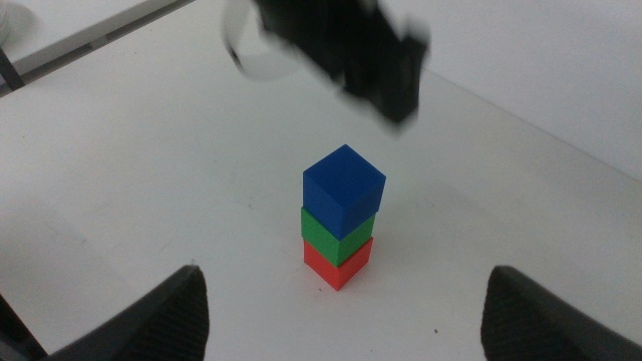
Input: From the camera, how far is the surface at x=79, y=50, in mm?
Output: approx. 743mm
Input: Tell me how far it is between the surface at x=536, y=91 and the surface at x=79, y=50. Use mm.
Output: approx. 695mm
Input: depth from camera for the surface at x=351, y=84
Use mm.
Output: approx. 267mm
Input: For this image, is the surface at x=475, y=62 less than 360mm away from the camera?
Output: no
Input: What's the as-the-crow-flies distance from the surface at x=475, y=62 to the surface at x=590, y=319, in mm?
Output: approx. 594mm
